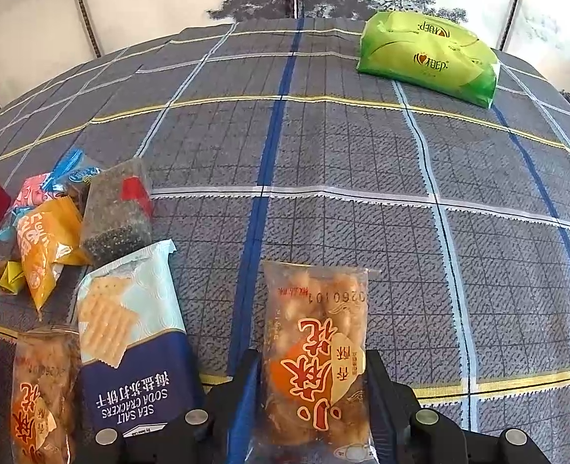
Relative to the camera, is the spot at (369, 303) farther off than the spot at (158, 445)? yes
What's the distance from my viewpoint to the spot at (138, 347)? Somewhere near 11.3 cm.
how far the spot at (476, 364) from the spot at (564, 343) It comes to 6.5 cm.
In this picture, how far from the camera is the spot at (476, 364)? About 11.1 cm.
